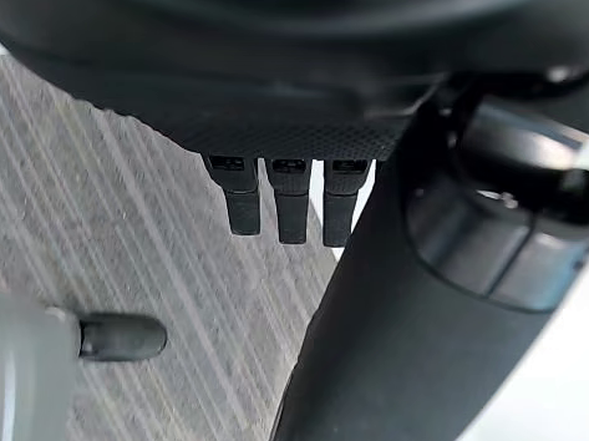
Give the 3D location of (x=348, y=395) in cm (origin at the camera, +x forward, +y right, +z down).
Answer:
(5.8, 0.9, 2.9)

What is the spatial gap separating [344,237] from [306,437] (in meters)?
0.116

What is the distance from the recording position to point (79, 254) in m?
0.548

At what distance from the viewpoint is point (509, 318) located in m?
0.047

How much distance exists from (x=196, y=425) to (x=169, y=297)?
0.199m

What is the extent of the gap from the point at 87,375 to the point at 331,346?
0.579 m

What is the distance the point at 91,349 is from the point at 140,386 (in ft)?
0.290

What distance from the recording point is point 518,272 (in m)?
0.044

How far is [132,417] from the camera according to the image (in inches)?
20.40

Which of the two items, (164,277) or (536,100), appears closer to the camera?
(536,100)

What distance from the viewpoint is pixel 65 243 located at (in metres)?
0.546

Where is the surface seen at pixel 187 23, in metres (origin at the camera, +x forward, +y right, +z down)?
(0.045, -0.012, -0.022)

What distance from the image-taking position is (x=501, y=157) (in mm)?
47

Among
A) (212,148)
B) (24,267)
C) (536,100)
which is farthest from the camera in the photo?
(24,267)

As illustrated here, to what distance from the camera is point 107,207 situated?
57.5cm

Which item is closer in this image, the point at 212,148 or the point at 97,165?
the point at 212,148

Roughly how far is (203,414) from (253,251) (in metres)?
0.268

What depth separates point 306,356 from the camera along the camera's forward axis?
2.56 inches

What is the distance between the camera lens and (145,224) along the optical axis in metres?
0.585

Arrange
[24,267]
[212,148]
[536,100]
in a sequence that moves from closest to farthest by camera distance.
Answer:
[536,100] < [212,148] < [24,267]

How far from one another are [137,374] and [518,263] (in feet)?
1.951

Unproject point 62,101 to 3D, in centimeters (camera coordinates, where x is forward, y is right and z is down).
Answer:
(59.2, -33.7, -17.0)
